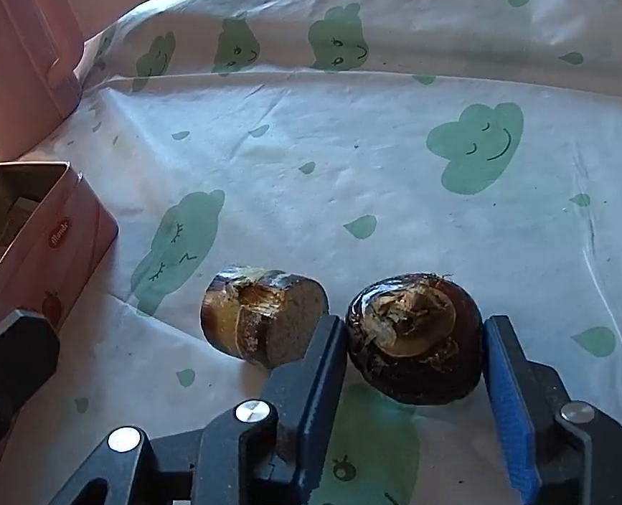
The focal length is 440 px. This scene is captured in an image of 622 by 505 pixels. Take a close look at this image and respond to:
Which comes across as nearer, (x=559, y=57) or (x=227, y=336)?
(x=227, y=336)

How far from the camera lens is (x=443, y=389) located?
0.339 ft

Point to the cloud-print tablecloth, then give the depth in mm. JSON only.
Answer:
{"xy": [549, 179], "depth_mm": 160}

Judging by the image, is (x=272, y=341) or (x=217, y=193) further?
(x=217, y=193)

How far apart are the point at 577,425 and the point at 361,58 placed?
25.1 centimetres

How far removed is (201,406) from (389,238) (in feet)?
0.315

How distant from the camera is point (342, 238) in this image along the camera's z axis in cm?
17.7

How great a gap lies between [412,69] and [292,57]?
9.1cm

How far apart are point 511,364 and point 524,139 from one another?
13.3 cm

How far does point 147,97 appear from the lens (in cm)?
33.4

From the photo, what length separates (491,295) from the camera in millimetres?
137

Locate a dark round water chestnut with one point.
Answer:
(415,338)

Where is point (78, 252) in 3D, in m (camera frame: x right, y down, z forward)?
(-0.125, 0.002, 0.211)

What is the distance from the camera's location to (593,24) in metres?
0.175

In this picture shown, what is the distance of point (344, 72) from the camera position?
26.4 centimetres

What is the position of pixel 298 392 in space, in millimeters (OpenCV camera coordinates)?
(-3, 28, 87)

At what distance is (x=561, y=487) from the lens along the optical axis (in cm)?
5.8

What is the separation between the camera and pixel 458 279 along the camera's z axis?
0.146m

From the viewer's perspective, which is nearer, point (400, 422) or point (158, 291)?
point (400, 422)
